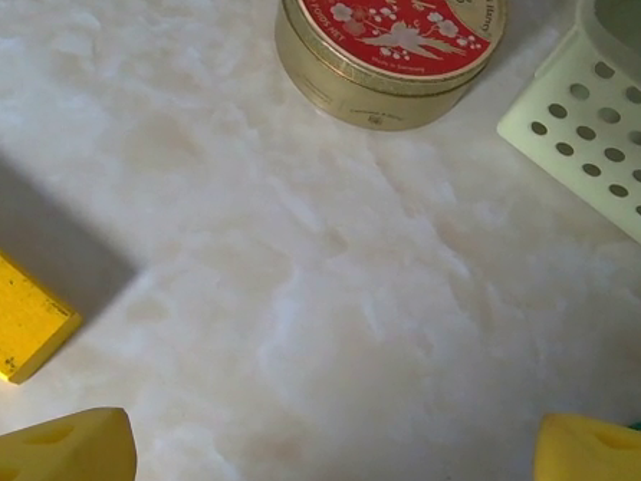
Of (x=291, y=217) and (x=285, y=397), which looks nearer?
(x=285, y=397)

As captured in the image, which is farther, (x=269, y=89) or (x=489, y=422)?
(x=269, y=89)

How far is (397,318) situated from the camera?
229 millimetres

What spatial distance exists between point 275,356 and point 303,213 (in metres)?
0.06

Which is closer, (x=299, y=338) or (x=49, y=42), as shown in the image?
(x=299, y=338)

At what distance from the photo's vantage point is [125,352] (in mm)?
205

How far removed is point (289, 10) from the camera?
0.23m

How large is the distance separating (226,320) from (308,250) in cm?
4.3

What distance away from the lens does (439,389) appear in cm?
22.3

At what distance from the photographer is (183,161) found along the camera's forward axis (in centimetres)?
23.3

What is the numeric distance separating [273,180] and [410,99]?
0.216 feet

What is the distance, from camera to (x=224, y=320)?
0.707 feet

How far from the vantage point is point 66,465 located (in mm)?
74

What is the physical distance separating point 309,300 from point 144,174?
0.274ft

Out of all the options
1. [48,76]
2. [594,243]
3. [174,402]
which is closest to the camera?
[174,402]

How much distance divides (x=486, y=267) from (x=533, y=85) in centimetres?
7.8

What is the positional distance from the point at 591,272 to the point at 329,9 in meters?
0.16

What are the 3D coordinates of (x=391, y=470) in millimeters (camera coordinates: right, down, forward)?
(26, 85, 209)

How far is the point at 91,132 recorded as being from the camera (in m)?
0.23

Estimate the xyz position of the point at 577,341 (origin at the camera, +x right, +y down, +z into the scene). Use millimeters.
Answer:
(110, 43, 241)

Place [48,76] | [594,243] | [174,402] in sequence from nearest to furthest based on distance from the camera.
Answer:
[174,402], [48,76], [594,243]

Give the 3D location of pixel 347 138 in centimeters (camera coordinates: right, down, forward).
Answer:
(1.2, -4.5, 25.2)

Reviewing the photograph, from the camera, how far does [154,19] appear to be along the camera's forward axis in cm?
25.3
